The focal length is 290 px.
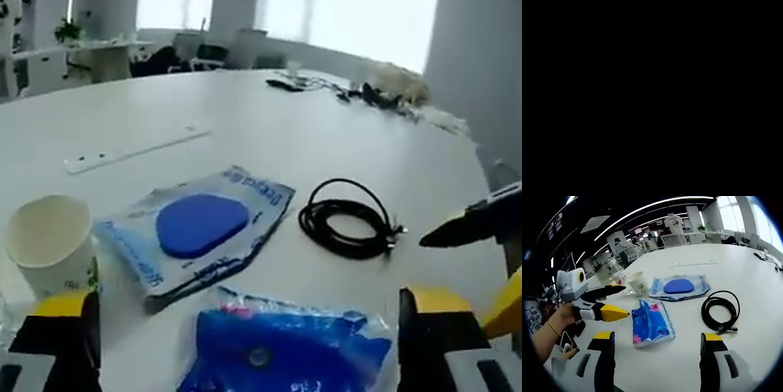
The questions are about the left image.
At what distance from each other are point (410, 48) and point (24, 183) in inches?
97.81

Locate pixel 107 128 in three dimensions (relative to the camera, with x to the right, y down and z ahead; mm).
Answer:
(-302, -130, 500)

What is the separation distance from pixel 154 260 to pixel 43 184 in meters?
0.23

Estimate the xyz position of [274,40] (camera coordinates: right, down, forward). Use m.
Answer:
(0.148, -1.523, 2.537)

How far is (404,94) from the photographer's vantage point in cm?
137.1

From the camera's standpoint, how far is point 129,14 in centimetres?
363.4

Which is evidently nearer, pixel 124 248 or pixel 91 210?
pixel 124 248

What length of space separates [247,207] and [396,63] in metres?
2.28

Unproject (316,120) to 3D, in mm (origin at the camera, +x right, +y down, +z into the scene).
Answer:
(148, -198, 737)

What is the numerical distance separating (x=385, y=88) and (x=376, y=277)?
144.7 centimetres

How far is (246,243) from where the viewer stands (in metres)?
0.28

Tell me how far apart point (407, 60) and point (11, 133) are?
2.48 meters

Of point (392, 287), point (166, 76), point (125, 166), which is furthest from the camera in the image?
point (166, 76)

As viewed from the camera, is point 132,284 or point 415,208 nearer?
point 132,284

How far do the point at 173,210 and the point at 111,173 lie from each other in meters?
0.14

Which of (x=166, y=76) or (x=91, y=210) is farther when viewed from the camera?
(x=166, y=76)

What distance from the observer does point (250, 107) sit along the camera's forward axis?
2.491 ft

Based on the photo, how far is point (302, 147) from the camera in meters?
0.55

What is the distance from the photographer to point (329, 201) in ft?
1.23

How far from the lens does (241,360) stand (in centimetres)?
16.8

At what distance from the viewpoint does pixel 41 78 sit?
203.7 cm

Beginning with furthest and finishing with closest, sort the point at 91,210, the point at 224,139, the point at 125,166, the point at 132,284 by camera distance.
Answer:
the point at 224,139 > the point at 125,166 > the point at 91,210 > the point at 132,284

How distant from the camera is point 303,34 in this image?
7.725 ft
